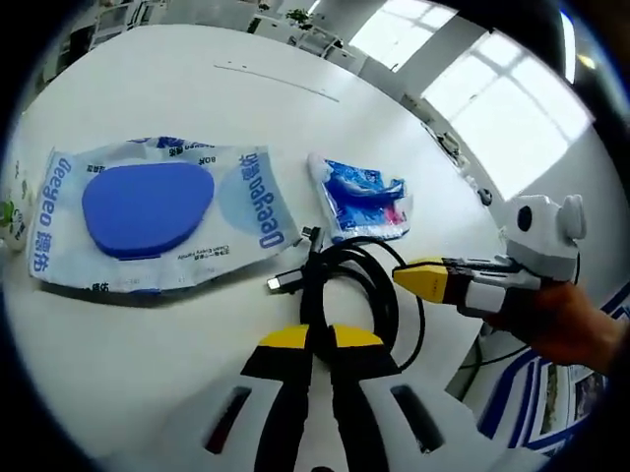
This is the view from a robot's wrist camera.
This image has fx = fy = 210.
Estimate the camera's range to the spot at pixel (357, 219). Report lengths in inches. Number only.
8.1
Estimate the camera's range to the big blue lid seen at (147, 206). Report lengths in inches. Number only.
3.8
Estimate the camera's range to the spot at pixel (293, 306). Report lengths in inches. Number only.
5.3
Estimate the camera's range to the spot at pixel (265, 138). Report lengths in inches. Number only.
8.1
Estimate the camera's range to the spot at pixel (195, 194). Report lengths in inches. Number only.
4.8
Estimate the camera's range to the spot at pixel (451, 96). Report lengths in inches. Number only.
71.2
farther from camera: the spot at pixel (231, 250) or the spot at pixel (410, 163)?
spot at pixel (410, 163)
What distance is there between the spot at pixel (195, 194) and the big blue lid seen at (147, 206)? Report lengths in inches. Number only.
1.4
